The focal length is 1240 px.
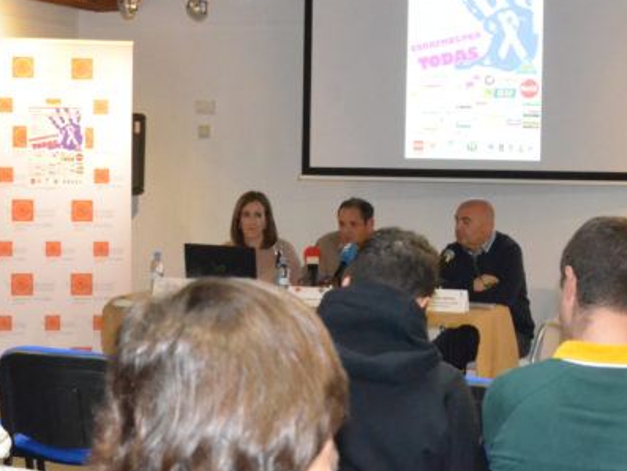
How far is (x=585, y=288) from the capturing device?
2804mm

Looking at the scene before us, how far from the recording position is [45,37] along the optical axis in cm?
856

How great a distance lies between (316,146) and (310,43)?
678 millimetres

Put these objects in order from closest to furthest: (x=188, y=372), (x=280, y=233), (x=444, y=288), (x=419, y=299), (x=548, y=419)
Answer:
(x=188, y=372) → (x=548, y=419) → (x=419, y=299) → (x=444, y=288) → (x=280, y=233)

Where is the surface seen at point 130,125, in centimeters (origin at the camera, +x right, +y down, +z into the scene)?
(-118, -71, 790)

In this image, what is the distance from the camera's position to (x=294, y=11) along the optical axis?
851cm

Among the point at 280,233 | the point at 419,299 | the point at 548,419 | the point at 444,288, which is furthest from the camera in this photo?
the point at 280,233

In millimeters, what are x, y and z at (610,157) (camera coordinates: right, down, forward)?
(1826, -482, 7670)

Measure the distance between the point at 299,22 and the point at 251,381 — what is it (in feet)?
24.3

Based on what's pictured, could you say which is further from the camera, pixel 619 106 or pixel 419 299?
pixel 619 106

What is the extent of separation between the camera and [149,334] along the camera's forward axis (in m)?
1.30

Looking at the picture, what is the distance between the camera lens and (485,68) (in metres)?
7.81

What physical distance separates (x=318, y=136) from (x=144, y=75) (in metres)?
1.49

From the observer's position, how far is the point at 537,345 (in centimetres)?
687

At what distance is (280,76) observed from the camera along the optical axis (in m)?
8.57

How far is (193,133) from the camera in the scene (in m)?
8.79

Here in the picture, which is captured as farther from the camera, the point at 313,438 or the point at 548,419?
the point at 548,419

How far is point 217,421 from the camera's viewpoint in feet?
4.11

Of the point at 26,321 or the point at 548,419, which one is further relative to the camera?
the point at 26,321

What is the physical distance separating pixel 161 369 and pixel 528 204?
22.9 feet

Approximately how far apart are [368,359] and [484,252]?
14.0 feet

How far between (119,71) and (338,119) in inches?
57.7

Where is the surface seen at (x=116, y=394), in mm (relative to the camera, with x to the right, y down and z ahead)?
(-215, 173, 1339)
